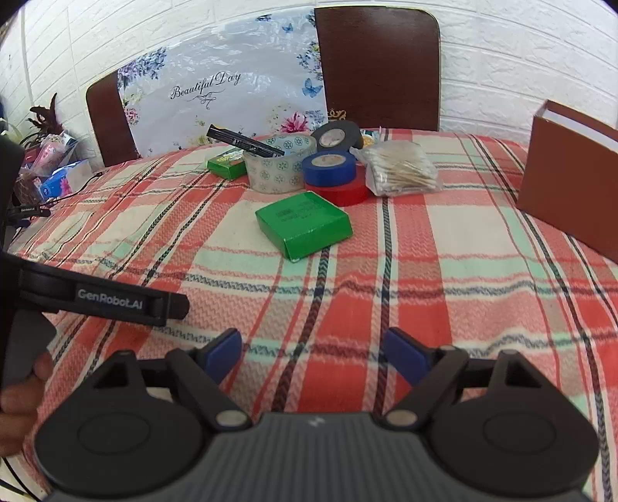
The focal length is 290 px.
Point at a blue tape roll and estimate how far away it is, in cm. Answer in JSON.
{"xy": [333, 168], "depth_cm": 25.4}
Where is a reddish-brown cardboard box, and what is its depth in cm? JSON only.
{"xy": [550, 185], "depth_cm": 19.1}
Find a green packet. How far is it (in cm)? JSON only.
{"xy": [301, 224], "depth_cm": 21.1}
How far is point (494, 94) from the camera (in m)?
0.37
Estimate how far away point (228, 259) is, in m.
0.22
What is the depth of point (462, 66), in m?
0.36
